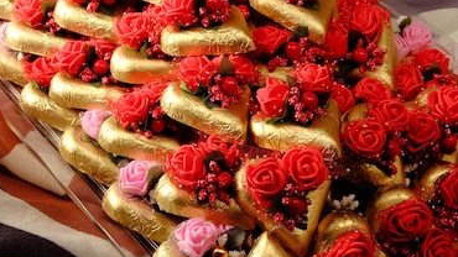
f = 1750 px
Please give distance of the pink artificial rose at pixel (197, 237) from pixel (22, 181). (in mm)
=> 103 mm
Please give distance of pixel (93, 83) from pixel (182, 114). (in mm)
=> 59 mm
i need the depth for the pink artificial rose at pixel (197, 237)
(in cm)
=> 68.2 cm
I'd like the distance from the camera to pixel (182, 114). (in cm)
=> 71.2 cm
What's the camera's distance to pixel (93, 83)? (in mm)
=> 755 mm
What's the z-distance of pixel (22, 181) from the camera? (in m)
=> 0.751 m
